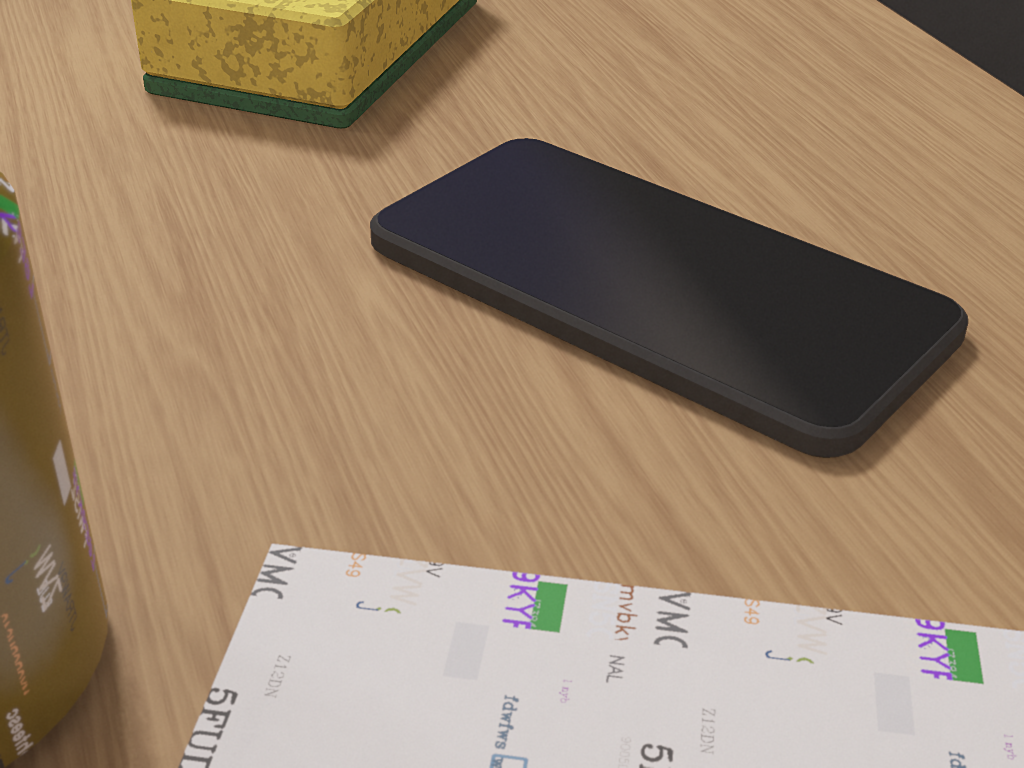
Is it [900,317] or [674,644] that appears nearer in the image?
[674,644]

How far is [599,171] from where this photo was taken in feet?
1.267

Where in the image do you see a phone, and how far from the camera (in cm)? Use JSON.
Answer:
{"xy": [679, 292], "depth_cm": 33.8}

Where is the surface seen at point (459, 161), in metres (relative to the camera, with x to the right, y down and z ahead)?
(-0.015, -0.064, 0.407)

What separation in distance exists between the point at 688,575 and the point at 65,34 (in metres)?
0.316

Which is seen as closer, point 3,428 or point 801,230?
point 3,428

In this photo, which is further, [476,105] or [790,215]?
[476,105]

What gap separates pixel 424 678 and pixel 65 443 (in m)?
0.075

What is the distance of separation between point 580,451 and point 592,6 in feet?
0.820

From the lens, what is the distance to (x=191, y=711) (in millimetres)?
244

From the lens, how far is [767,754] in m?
0.238

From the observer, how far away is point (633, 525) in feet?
0.931

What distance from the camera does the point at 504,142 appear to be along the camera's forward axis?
40.0cm

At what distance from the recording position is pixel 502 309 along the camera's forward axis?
34.2cm

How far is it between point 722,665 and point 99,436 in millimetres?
142

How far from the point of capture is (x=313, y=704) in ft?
0.806

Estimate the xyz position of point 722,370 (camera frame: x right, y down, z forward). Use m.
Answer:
(0.047, -0.003, 0.313)

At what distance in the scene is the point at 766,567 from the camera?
0.275 meters
